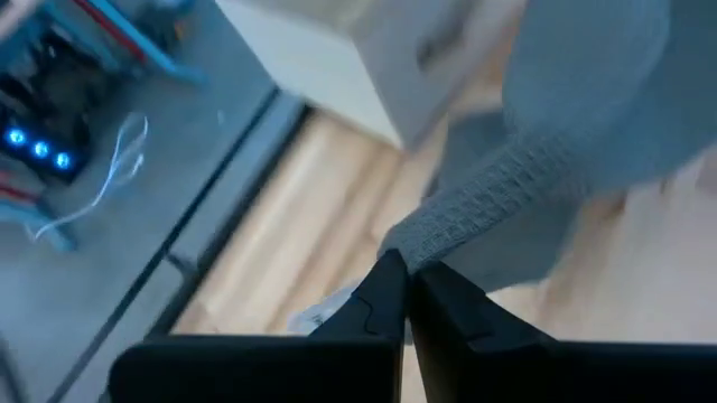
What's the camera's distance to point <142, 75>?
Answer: About 267 cm
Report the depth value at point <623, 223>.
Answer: About 36 cm
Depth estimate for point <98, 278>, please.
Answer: About 180 cm
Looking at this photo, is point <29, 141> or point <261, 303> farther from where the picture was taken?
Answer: Point <29, 141>
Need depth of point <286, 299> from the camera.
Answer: About 47 cm
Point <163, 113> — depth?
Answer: About 232 cm
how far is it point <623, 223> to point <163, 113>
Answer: About 257 cm
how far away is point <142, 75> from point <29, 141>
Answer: About 86 cm
